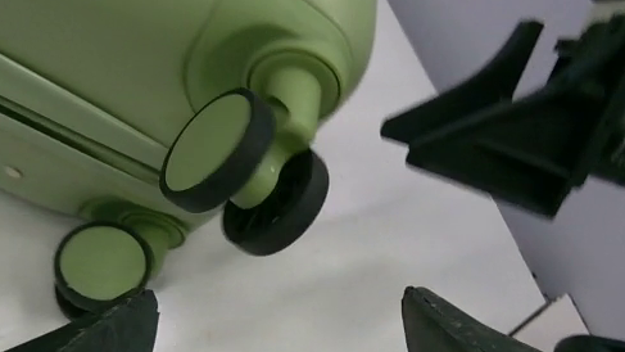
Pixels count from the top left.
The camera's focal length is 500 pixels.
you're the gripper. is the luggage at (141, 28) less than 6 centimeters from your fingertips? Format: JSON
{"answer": false}
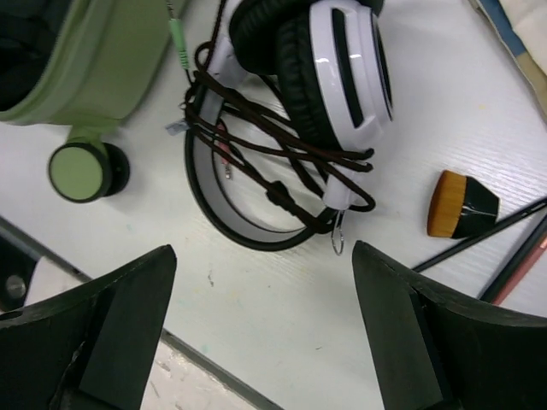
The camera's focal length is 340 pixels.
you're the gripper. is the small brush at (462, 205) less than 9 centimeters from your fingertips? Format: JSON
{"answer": false}
